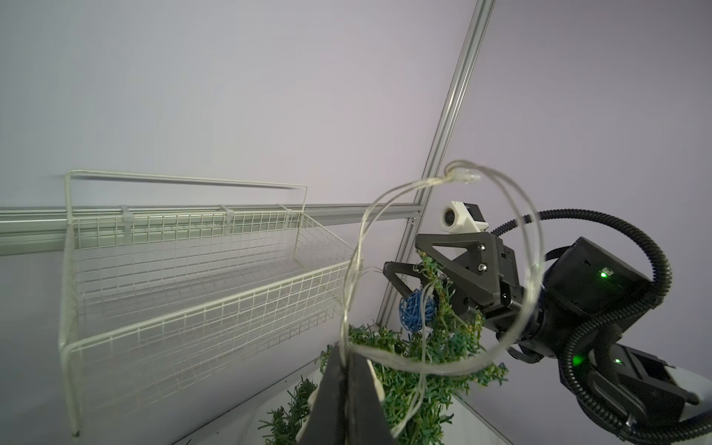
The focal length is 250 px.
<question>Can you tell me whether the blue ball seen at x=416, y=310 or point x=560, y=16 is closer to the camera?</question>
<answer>The blue ball seen at x=416, y=310.</answer>
